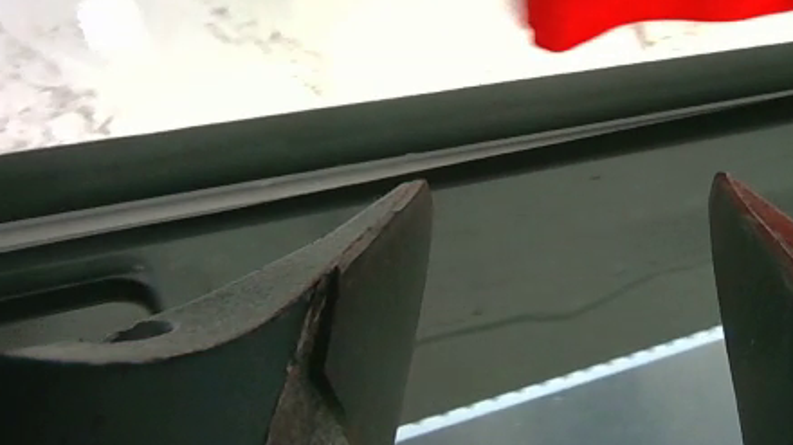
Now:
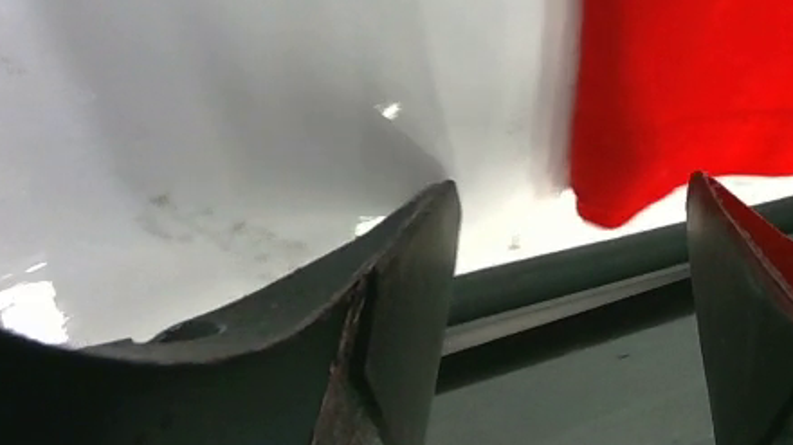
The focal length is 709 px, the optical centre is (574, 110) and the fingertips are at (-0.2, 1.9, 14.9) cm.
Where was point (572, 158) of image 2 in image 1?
out of view
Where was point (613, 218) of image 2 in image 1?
[560, 45]
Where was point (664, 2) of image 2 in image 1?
out of view
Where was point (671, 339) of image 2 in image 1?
[639, 169]
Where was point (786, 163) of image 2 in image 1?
[717, 9]
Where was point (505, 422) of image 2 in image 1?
[491, 223]
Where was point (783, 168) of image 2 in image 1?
[715, 14]
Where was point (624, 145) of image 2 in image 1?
out of view
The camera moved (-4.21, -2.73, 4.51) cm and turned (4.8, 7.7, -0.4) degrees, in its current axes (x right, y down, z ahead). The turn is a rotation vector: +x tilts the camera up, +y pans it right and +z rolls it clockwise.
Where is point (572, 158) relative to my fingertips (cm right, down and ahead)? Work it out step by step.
Same point in image 1: out of view, so can't triangulate
Depth ≈ 16.2 cm
Right of the camera = (x - centre x) × depth / focal length = (572 - 574) × 16.2 / 709 = 0.0 cm
Down from the camera = (y - centre y) × depth / focal length = (158 - 110) × 16.2 / 709 = 1.1 cm
Offset = (right, down, depth) - fingertips = (0.0, 1.1, 16.2) - (-0.2, 1.9, 14.9) = (0.2, -0.8, 1.3) cm
Is that point where the fingertips would close? maybe
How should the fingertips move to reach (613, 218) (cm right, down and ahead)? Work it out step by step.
Same point in image 1: (560, 45)
Lens distortion: small
Corrected for the turn = (560, 45) rotated by (-4.8, -7.7, 0.4) degrees = (464, 104)
Shift in x = 464 - 613 = -149 px
Pixels from centre = 464 - 574 = -110 px
Depth = (focal length × move right - pixels from centre × move ahead) / shift = (709 × (-4.21) - (-110) × 4.51) / (-149) = (-2984.89 - (-496.1)) / (-149) = -2488.79 / (-149) = 16.7 cm
Right of the camera = (x - centre x) × depth / focal length = (613 - 574) × 16.7 / 709 = 0.9 cm
Down from the camera = (y - centre y) × depth / focal length = (218 - 110) × 16.7 / 709 = 2.5 cm
Offset = (right, down, depth) - fingertips = (0.9, 2.5, 16.7) - (-0.2, 1.9, 14.9) = (1.1, 0.6, 1.8) cm
Is that point where the fingertips would close? maybe
